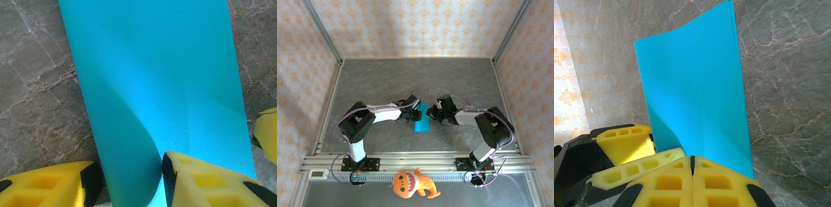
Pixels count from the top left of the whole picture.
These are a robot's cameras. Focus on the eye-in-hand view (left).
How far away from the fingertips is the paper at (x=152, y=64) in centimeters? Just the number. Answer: 5.1
